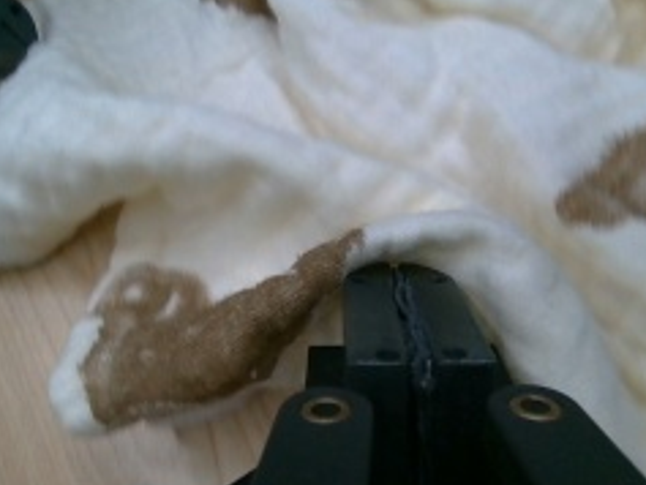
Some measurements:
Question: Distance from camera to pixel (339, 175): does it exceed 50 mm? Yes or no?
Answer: yes

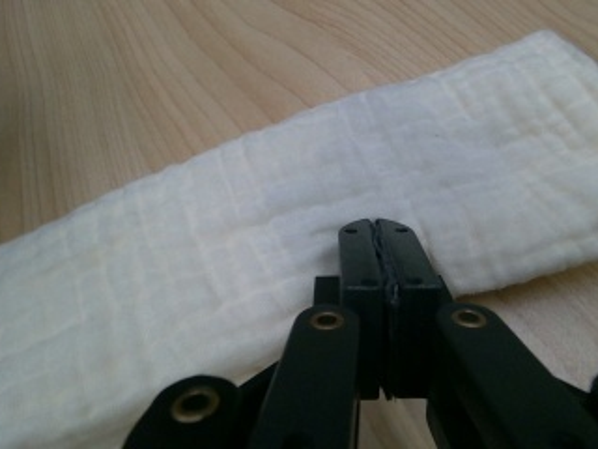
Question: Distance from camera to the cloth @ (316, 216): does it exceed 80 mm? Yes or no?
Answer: yes

